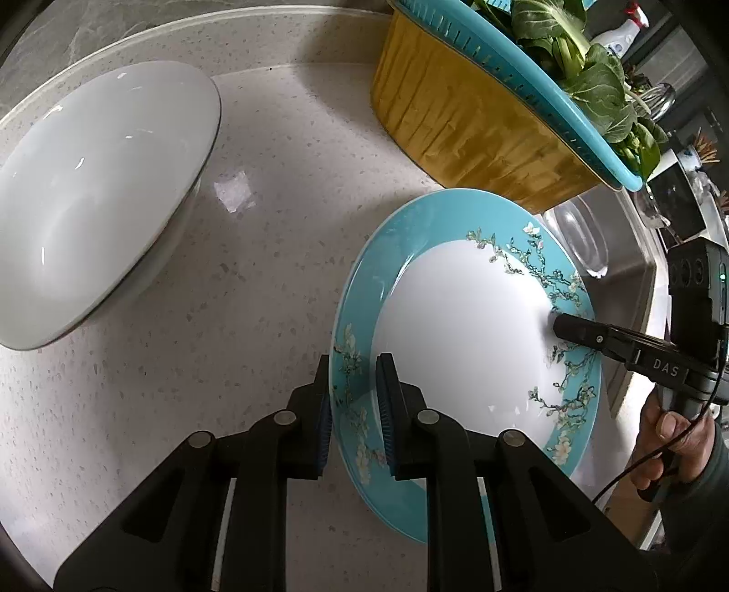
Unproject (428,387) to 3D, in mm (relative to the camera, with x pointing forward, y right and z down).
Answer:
(121, 33, 44)

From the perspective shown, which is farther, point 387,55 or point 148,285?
point 387,55

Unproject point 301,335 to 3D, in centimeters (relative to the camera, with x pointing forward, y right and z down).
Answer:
(11.6, -2.3, 1.8)

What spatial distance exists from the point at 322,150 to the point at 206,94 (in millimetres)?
78

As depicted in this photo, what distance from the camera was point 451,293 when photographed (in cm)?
13.9

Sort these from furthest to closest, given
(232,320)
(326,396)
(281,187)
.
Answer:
(281,187) > (232,320) > (326,396)

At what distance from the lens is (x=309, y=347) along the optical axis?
115 mm

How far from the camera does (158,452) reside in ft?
0.269

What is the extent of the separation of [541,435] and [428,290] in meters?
0.122

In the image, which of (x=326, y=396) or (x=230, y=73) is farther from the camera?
(x=230, y=73)

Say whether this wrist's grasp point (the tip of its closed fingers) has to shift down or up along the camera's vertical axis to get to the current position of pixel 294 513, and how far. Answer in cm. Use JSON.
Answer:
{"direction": "down", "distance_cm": 6.0}

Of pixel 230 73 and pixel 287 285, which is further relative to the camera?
pixel 230 73

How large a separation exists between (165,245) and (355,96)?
0.170 metres

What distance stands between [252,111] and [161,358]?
154mm

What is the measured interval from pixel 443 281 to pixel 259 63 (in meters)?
0.219

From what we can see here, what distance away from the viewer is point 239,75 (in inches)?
6.06

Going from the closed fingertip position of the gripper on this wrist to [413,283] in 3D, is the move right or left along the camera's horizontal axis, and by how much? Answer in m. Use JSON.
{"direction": "right", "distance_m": 0.028}

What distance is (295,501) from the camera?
9.3cm

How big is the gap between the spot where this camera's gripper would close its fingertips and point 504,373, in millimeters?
83

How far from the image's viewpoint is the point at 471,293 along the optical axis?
0.469 feet

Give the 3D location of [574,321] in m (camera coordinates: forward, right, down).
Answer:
(0.152, 0.152, 0.020)

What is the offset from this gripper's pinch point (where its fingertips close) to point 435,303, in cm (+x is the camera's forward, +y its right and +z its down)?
(0.4, 3.9, -3.0)

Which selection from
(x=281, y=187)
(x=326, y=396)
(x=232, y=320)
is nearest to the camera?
(x=326, y=396)

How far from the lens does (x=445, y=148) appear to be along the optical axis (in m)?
0.156

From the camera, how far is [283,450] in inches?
2.54

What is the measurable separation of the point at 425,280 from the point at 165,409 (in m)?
0.134

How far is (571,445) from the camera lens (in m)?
0.127
